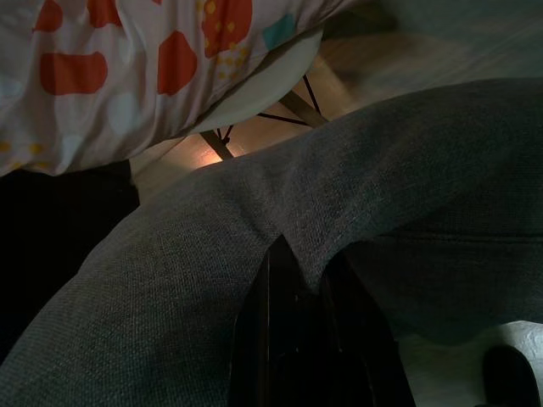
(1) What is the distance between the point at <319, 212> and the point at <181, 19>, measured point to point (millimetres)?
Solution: about 349 mm
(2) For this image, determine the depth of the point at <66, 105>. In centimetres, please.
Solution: about 37.1 cm
